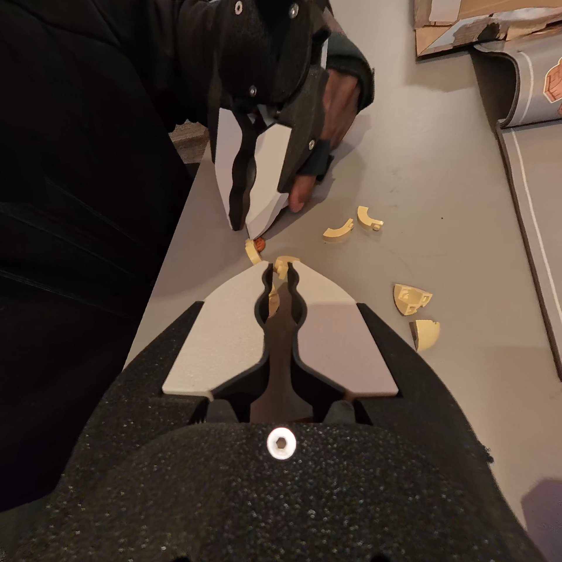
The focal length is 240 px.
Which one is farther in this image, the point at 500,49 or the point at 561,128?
the point at 500,49

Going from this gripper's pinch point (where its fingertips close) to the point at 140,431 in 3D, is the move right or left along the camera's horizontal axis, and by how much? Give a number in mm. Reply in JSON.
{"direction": "left", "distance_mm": 32}

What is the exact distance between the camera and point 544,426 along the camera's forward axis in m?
0.118

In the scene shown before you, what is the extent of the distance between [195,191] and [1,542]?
18.85 inches

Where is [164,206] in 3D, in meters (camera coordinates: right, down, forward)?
(-0.134, -0.086, 0.272)

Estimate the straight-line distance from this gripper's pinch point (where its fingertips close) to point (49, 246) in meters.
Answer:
0.177

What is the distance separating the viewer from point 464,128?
0.202 m

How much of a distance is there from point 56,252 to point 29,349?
7.4 cm

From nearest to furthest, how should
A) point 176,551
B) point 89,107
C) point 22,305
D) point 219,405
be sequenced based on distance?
point 176,551 → point 219,405 → point 22,305 → point 89,107

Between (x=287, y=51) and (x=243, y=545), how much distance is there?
0.199m

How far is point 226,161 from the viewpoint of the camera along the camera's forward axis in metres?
0.188

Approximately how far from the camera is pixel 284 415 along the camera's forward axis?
6.13 inches

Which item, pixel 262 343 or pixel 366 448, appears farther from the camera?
pixel 262 343

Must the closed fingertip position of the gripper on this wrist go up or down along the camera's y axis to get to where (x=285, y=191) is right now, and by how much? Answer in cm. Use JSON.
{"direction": "up", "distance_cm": 5.6}

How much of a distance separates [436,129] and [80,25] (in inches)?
12.79

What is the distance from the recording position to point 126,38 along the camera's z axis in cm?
24.8

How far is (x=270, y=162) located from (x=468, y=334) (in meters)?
0.170

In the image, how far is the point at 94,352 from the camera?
0.212 metres

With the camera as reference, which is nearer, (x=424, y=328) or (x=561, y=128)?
(x=424, y=328)

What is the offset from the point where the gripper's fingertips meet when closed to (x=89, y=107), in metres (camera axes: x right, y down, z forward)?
(-0.164, -0.140, 0.059)

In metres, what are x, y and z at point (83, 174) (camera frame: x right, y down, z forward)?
(-0.164, -0.088, 0.196)

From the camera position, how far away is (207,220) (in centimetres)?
25.7

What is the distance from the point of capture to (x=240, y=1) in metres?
0.140

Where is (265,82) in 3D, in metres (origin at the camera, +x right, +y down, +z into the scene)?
(-0.010, -0.124, 0.147)

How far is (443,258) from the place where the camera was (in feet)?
0.542

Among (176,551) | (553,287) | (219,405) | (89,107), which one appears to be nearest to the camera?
(176,551)

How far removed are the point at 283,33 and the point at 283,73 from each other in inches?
0.70
